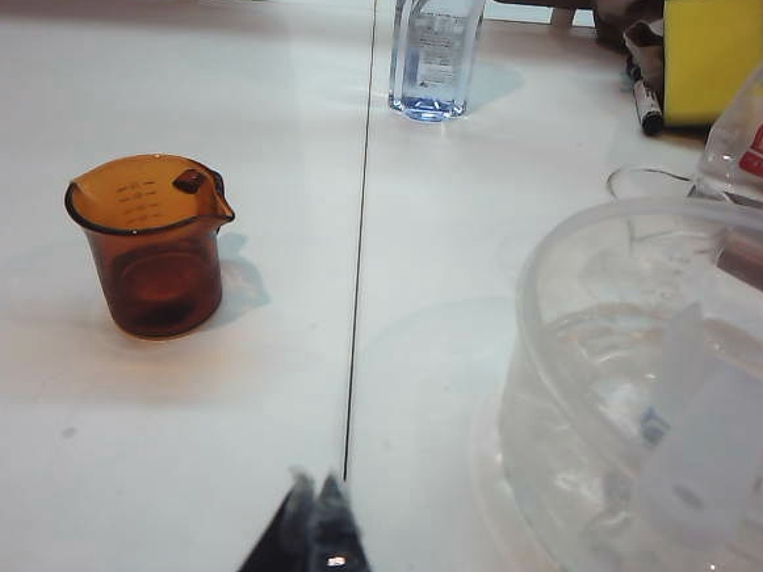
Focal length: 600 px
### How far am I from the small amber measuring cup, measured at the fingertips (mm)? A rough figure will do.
211 millimeters

